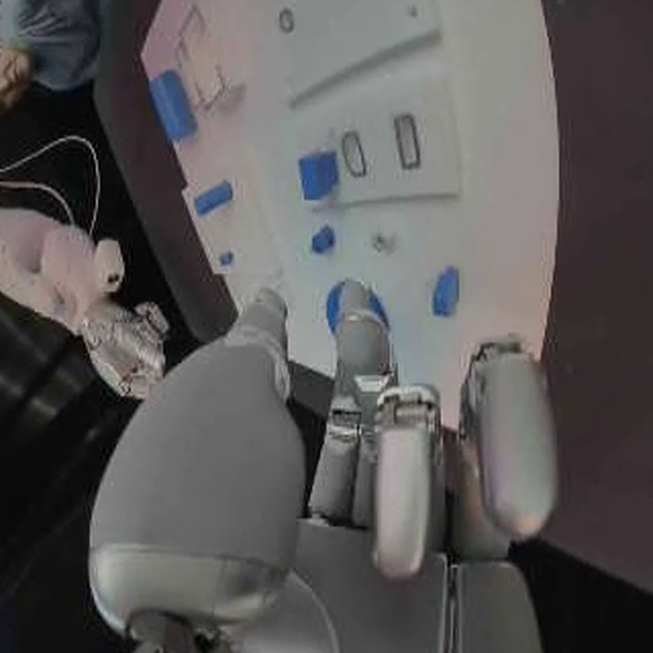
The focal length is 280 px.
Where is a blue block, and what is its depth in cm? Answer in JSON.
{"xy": [317, 170], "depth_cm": 15.3}
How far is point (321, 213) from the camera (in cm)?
20.6
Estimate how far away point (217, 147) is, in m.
0.247
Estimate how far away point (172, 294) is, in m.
0.690
